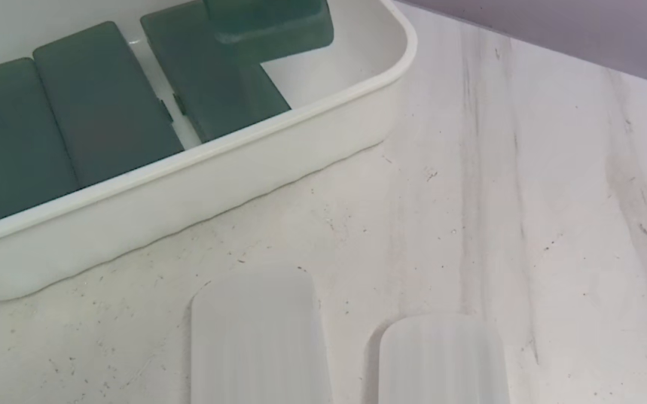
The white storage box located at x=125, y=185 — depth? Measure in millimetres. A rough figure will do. 329 mm.
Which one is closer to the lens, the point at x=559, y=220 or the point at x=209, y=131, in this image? The point at x=559, y=220.
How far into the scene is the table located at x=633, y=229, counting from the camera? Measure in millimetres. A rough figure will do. 337 mm.
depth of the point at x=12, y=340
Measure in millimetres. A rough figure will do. 358 mm.
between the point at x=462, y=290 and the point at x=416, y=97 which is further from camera The point at x=416, y=97.
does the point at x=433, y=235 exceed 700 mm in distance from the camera No.
